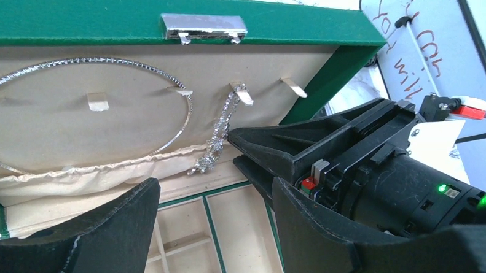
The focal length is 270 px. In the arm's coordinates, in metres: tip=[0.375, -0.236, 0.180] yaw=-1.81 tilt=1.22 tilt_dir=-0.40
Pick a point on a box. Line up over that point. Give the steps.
Box: at (70, 124)
Where the gripper would land: (173, 203)
Gap right in the image ≈ -0.077 m
Gap up in the image ≈ 0.029 m
Image right, in the arm's axes = (cos(yaw), sin(yaw)) = (cos(-1.81), sin(-1.81)) = (-0.237, -0.972)
Image up, in the arm's axes = (-sin(yaw), cos(yaw)) = (0.972, -0.237)
Move = gap right * image right + gap up * image up = -0.077 * (-0.237, -0.972) + 0.029 * (0.972, -0.237) = (0.046, 0.068) m
Target = tip + move = (0.375, -0.236) + (0.046, 0.068) = (0.421, -0.168) m
Length of the move = sqrt(0.046^2 + 0.068^2) = 0.082 m
Lined up before the move (within 0.02 m)? 0.082 >= 0.02, so no
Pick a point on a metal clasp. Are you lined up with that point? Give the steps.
Metal clasp: at (188, 27)
Where the gripper would land: (173, 203)
Gap right in the image ≈ -0.036 m, after correcting for the viewing angle (in raw pixels, the point is right of the landing spot)
Gap up in the image ≈ 0.042 m
Image right, in the arm's axes = (cos(yaw), sin(yaw)) = (cos(-1.81), sin(-1.81)) = (-0.237, -0.972)
Image up, in the arm's axes = (-sin(yaw), cos(yaw)) = (0.972, -0.237)
Move = gap right * image right + gap up * image up = -0.036 * (-0.237, -0.972) + 0.042 * (0.972, -0.237) = (0.049, 0.025) m
Target = tip + move = (0.375, -0.236) + (0.049, 0.025) = (0.424, -0.211) m
Length of the move = sqrt(0.049^2 + 0.025^2) = 0.055 m
Lined up (within 0.02 m)? 0.055 >= 0.02, so no
